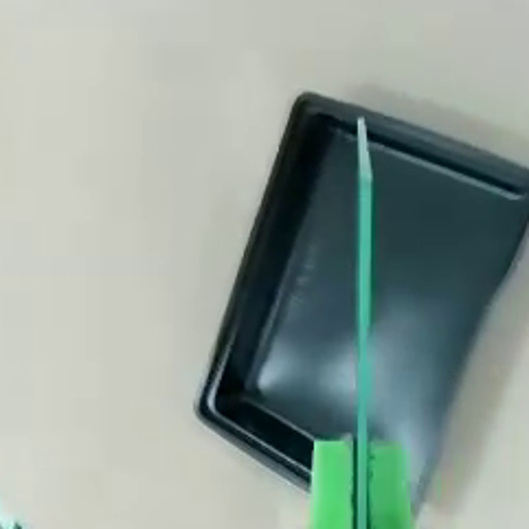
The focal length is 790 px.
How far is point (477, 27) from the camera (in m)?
0.379
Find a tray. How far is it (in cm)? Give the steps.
Pixel: (453, 207)
Opposite edges: (297, 482), (424, 131)
Apparent size = sqrt((424 - 297)**2 + (482 - 131)**2) = 373 px
Real size ~ 18.8 cm
Distance from the camera = focal length * real size / apparent size = 790 * 18.8 / 373 = 39.8 cm
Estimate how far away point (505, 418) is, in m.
0.372
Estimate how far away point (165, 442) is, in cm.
48.3
